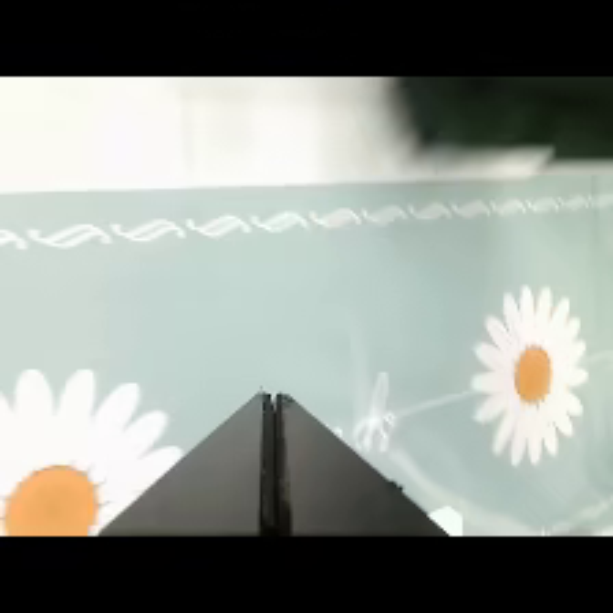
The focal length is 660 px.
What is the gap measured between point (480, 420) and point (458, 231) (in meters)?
0.120

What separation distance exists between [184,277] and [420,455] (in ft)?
0.594

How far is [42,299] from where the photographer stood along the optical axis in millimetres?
271

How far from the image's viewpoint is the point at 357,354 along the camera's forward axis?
36.1cm

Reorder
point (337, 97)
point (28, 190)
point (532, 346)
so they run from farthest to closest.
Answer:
point (532, 346), point (337, 97), point (28, 190)

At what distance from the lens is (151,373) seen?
11.69 inches

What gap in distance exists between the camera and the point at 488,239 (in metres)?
0.416

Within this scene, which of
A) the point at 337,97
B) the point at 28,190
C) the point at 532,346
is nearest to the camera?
the point at 28,190

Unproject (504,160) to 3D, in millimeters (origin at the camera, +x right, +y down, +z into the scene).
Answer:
(141, -101, 422)

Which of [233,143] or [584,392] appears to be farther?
[584,392]

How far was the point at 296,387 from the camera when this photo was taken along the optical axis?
0.339 m

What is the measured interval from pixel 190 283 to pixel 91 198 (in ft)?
0.190

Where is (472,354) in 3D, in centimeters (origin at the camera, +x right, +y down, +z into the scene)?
(11.6, 2.3, 41.0)

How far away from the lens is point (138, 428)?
0.964 ft

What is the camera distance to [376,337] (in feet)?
1.206

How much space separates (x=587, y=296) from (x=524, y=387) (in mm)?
91

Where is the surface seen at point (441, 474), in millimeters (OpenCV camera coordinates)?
(95, 96, 398)

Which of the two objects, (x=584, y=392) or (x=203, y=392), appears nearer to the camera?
(x=203, y=392)

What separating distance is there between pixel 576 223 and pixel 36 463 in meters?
0.385

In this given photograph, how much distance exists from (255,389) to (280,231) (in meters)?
0.081

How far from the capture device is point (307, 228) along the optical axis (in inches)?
13.46

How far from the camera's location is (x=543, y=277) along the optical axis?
1.463 ft

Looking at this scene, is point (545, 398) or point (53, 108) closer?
point (53, 108)
